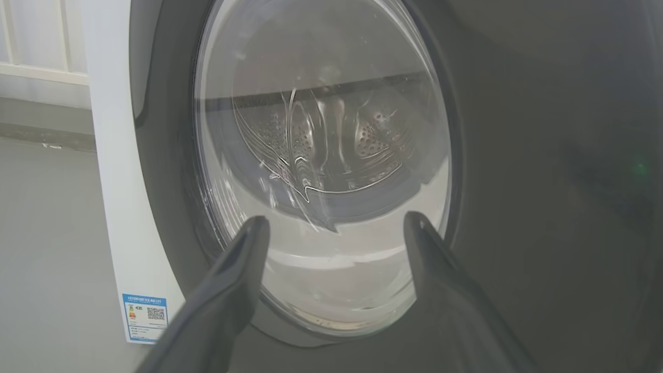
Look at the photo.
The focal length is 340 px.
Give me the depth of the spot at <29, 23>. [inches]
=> It's roughly 47.0 in from the lens.
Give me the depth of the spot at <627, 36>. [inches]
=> It's roughly 4.2 in from the lens.
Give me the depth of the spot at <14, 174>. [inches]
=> It's roughly 42.5 in from the lens.
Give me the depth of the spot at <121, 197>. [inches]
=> It's roughly 18.5 in from the lens.
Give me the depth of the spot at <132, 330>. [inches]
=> It's roughly 23.0 in from the lens.
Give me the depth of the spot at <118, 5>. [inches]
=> It's roughly 14.4 in from the lens.
